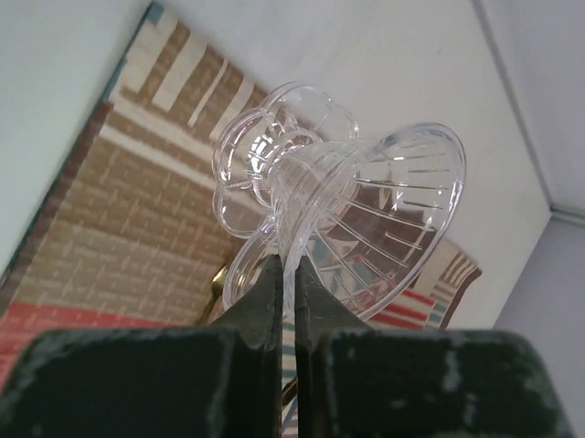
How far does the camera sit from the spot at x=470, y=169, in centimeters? 48.6 centimeters or so.
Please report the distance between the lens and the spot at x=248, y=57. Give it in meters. Close to 0.248 meters.
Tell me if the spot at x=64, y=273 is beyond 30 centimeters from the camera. No
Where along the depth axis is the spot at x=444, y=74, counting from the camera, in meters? 0.389 meters or so.
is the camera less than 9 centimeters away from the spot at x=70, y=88 No
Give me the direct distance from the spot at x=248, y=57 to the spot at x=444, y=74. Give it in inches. Approximately 9.7 inches.
